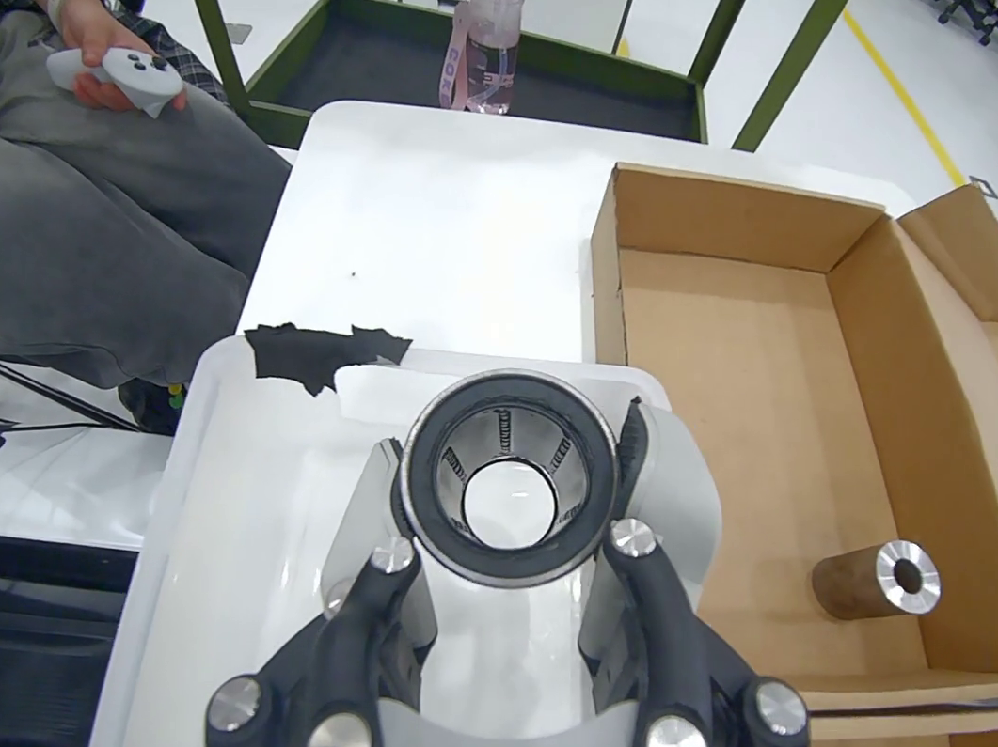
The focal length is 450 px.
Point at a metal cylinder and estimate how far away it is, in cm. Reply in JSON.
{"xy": [884, 581], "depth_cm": 22.1}
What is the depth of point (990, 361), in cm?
36.4
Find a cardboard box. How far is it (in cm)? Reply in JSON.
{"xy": [859, 370], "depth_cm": 33.1}
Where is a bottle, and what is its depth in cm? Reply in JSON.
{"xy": [495, 5], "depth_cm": 56.1}
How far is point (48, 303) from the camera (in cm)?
36.6
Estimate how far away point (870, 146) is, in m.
1.597
